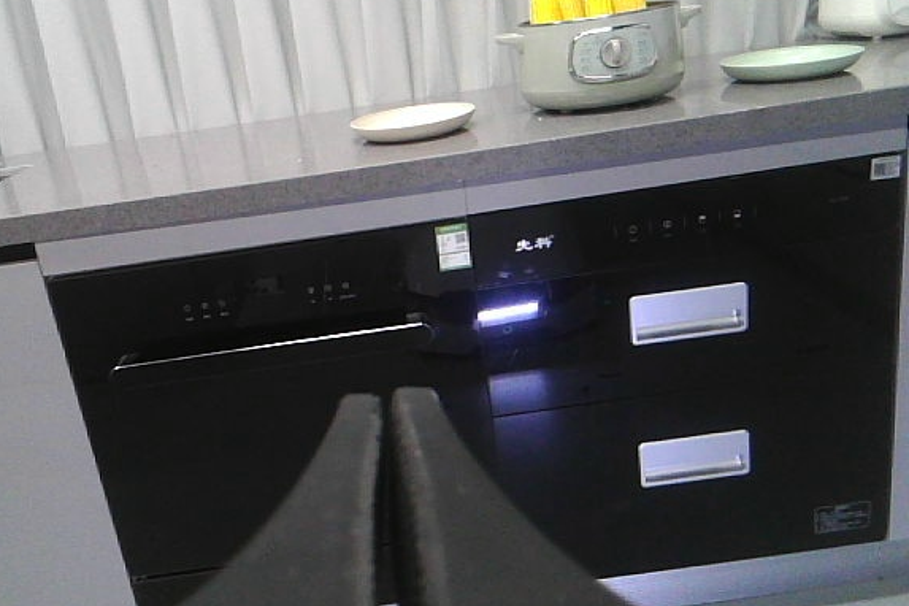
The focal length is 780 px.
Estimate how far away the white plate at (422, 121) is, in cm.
114.0
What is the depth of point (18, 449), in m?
1.145
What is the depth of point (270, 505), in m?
1.185
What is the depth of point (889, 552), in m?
1.243
